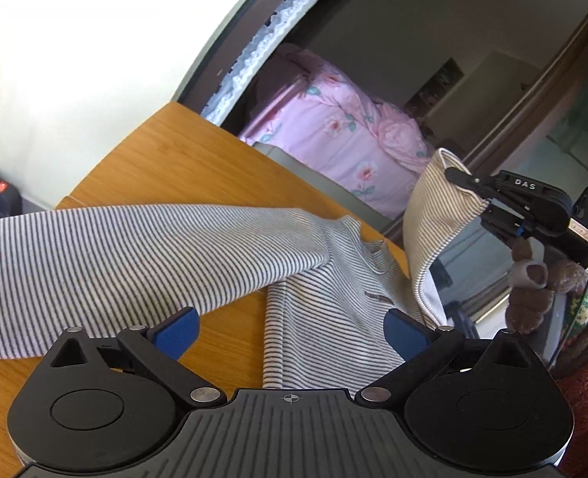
deeper object, the wooden table at column 166, row 159 vs the point at column 83, row 155: the point at column 83, row 155
the point at column 503, row 305-the point at column 94, row 357 closer to camera: the point at column 94, row 357
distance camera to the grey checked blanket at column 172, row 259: not found
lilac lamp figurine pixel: can't see any lilac lamp figurine
